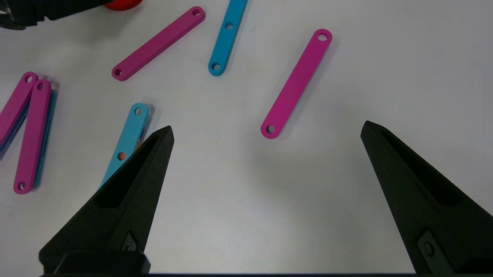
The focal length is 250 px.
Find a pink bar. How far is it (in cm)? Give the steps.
Pixel: (297, 83)
Edges: (266, 137), (327, 30)
Apparent size = √((327 - 266)² + (137 - 30)²) = 123 px
Actual size ≈ 13.0 cm
Distance from the camera = focal length × actual size / apparent size = 250 × 13.0 / 123 = 26.4 cm
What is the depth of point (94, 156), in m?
0.274
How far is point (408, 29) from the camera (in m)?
0.264
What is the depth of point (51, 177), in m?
0.274
